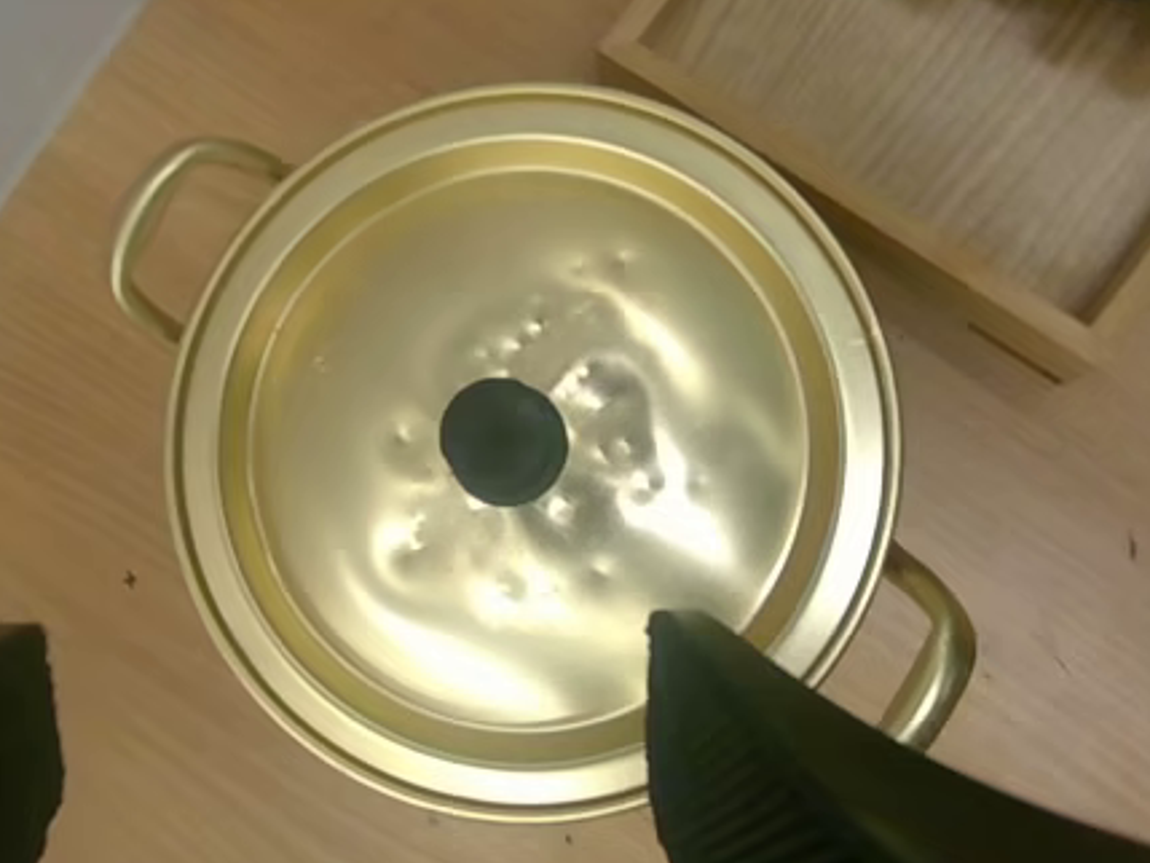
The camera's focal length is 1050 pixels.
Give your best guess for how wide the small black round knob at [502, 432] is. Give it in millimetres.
26 millimetres
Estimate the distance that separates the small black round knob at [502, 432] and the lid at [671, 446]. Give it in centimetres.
4.4 centimetres
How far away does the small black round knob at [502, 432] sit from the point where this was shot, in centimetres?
21.6 centimetres
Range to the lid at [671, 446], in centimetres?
23.7 centimetres
